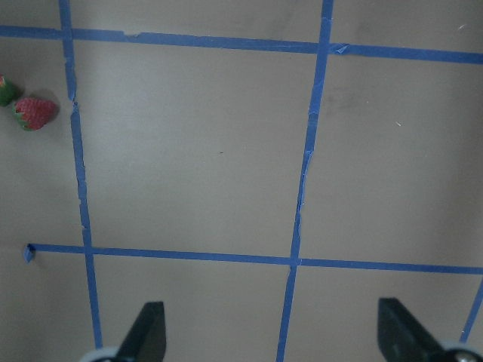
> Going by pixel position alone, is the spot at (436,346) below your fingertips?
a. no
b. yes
b
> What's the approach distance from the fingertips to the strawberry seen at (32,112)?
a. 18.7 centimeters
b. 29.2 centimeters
a
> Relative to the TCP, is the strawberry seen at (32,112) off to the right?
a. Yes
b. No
b
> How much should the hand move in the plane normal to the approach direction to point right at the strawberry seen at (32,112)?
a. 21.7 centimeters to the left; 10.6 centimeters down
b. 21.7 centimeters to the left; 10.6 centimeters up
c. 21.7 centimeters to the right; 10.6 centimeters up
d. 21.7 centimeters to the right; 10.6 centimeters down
b
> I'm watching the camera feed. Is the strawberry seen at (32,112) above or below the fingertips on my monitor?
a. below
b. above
b
